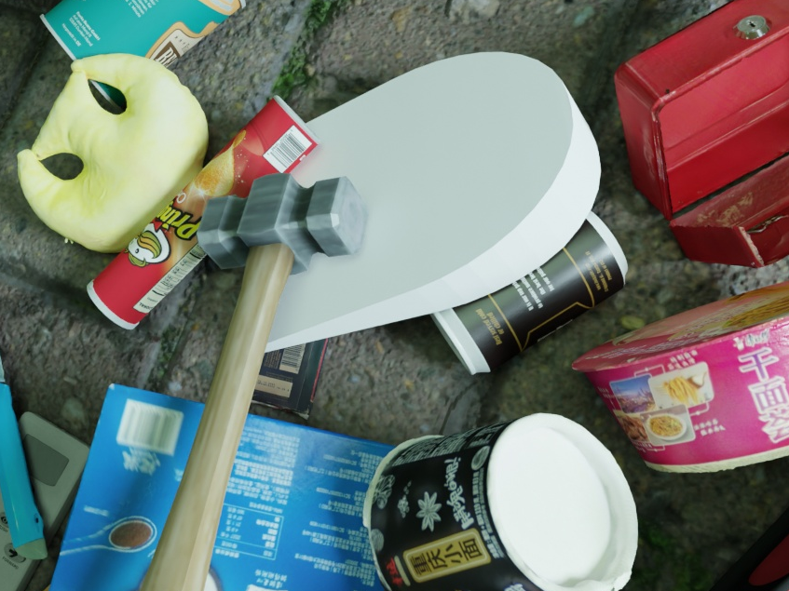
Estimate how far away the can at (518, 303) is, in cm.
60.5
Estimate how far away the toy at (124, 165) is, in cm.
70.9
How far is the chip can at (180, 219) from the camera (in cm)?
67.9
